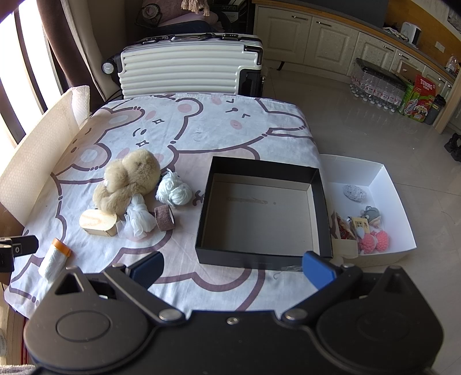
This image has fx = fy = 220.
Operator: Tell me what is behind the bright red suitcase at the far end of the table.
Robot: The suitcase is silver, not red.
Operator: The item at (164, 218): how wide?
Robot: 3.0 cm
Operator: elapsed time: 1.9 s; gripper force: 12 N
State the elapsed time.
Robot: The elapsed time is 1.9 s.
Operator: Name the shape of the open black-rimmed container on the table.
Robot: Rectangle
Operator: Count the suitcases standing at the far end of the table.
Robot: There is one suitcase.
